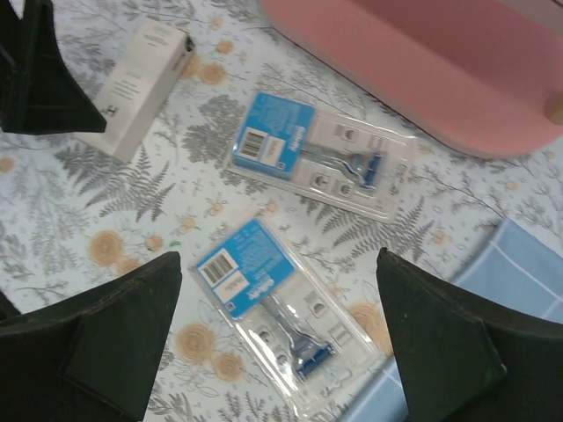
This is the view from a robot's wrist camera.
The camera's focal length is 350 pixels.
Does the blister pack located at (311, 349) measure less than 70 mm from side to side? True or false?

False.

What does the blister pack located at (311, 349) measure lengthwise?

About 187 mm.

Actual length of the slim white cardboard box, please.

About 162 mm.

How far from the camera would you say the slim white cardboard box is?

About 383 mm.

